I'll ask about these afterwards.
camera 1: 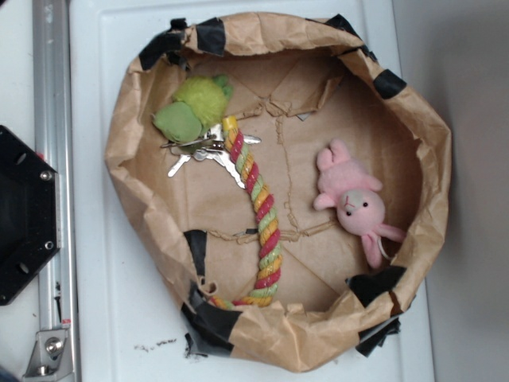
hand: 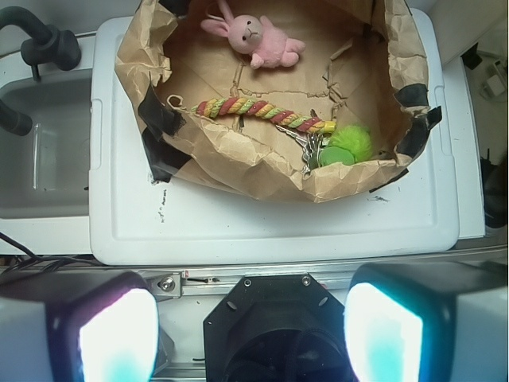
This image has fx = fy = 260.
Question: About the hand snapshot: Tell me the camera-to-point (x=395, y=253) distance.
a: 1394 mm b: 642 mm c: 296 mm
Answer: c

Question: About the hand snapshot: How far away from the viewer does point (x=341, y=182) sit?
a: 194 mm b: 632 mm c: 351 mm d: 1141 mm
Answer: a

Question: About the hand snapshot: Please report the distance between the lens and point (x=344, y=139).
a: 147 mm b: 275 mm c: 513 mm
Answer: b

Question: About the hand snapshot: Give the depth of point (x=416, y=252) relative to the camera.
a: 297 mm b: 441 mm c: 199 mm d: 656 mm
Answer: a

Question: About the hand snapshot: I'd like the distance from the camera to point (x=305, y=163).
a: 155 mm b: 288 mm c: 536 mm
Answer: b

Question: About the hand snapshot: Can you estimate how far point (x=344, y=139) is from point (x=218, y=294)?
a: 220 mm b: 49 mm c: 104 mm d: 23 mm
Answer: a

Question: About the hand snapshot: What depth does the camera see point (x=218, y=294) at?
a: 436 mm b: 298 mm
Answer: b

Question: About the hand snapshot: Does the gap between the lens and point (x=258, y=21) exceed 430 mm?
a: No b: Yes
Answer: a

